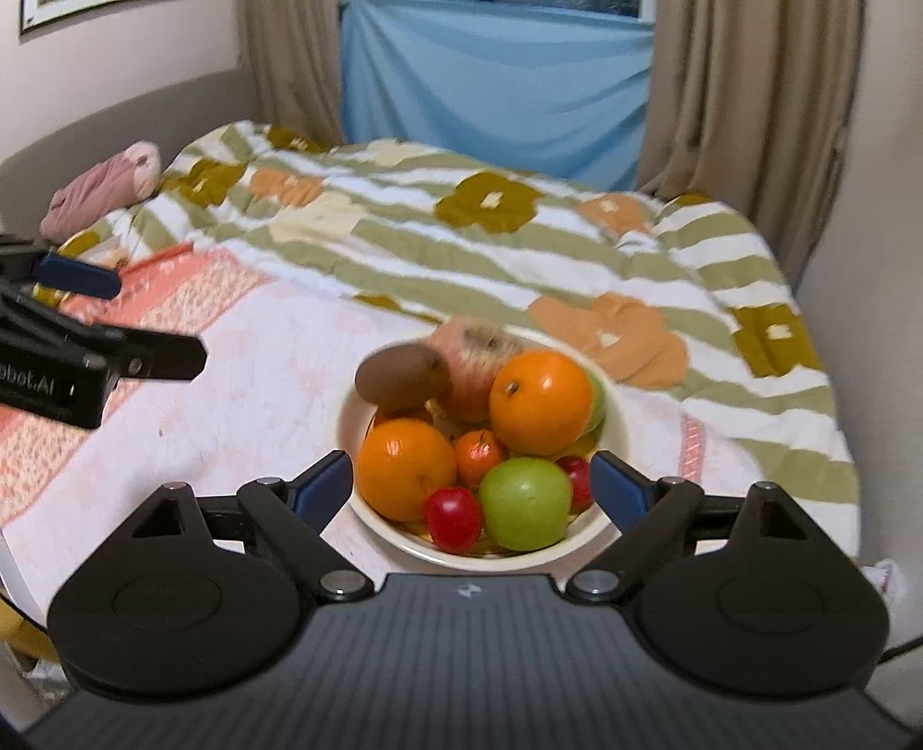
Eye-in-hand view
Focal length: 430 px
Prompt: Let me know the depth of the pink soft toy. Report lengths in centimetres. Digits only.
Response: 80.0

Prompt: Width of the small red fruit near x=453, y=514 please. Report lengths in centimetres. Digits only.
Response: 3.1

Prompt: distance camera the small red fruit near x=453, y=514
Report lengths in centimetres. Digits only.
Response: 21.2

